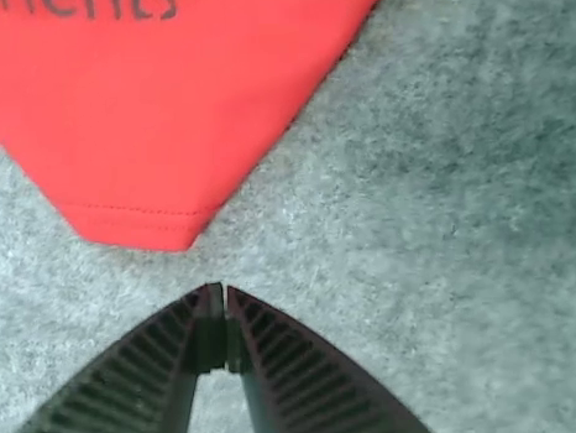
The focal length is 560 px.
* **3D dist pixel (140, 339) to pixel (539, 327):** 12.4 centimeters
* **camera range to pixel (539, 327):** 17.6 centimeters
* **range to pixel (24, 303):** 20.8 centimeters
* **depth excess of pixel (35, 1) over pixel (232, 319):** 4.2 centimeters
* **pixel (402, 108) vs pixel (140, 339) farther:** pixel (402, 108)
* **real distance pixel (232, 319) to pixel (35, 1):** 11.7 centimeters
